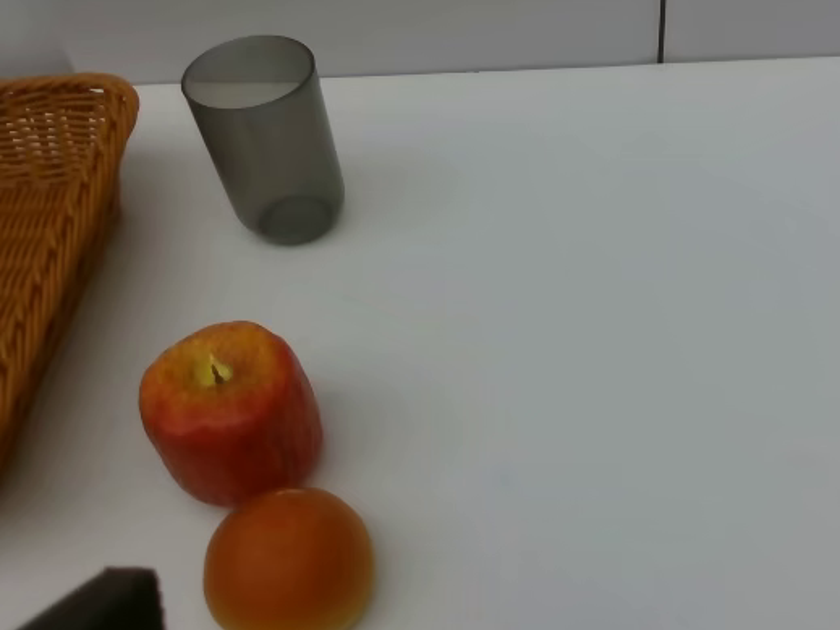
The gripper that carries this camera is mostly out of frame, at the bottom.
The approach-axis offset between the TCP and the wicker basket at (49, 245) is fourteen inches.
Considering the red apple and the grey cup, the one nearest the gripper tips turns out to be the red apple.
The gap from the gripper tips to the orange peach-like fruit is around eleven inches.
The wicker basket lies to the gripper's left.
